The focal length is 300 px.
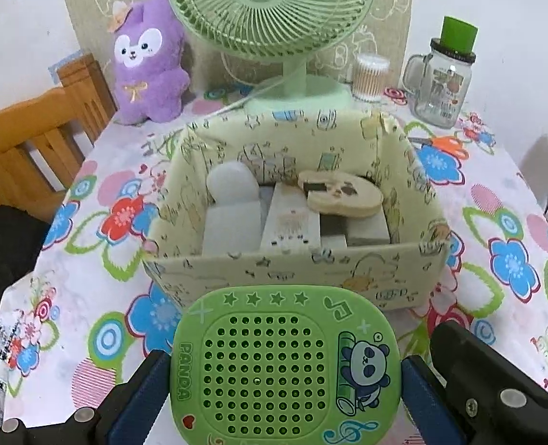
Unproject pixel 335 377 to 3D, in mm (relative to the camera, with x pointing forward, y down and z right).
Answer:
(96, 57, 23)

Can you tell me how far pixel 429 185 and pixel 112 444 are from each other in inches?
8.93

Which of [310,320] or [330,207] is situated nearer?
[310,320]

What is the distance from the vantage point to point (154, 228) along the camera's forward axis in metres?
0.184

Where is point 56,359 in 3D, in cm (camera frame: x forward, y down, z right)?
(21.9, 12.8, -22.7)

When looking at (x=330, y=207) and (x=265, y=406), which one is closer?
(x=265, y=406)

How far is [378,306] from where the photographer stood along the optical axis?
0.214 meters

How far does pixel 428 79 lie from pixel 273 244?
0.371 metres

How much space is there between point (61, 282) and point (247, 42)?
340mm

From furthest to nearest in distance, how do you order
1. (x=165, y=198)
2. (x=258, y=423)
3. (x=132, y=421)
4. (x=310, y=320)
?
1. (x=165, y=198)
2. (x=310, y=320)
3. (x=258, y=423)
4. (x=132, y=421)

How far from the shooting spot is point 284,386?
0.313 feet

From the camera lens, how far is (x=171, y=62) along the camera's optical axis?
1.320 ft

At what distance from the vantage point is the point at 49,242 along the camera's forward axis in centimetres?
31.6

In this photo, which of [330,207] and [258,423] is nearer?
[258,423]

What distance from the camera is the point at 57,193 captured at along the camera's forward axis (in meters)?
0.661

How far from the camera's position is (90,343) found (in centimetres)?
23.1

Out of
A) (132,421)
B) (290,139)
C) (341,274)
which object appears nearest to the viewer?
(132,421)

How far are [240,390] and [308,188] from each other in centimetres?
19.1

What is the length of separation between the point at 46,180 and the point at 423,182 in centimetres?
85.9

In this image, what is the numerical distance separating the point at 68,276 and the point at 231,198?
0.701 ft

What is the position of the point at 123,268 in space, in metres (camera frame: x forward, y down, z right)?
(0.281, 0.043, -0.160)

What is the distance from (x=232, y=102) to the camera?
1.560ft

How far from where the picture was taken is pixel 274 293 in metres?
0.116
